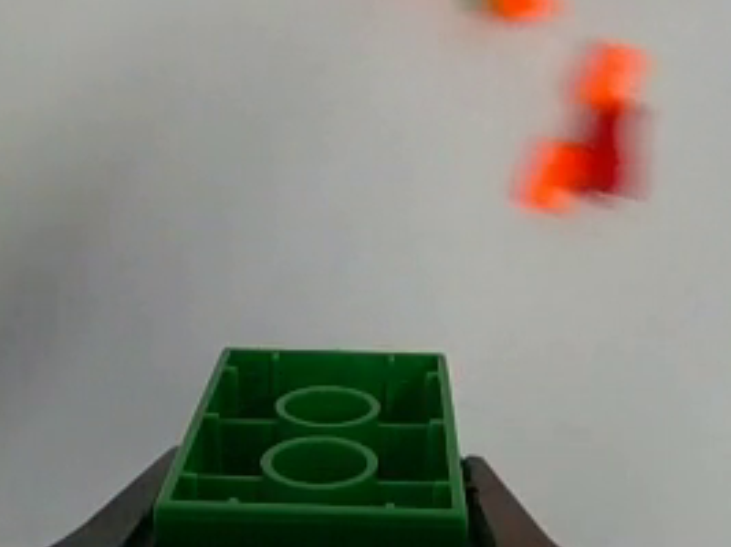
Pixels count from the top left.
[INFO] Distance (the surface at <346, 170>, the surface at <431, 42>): 5.4 centimeters
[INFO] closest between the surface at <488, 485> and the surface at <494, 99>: The surface at <488, 485>
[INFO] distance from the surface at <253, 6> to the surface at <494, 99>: 8.7 centimeters
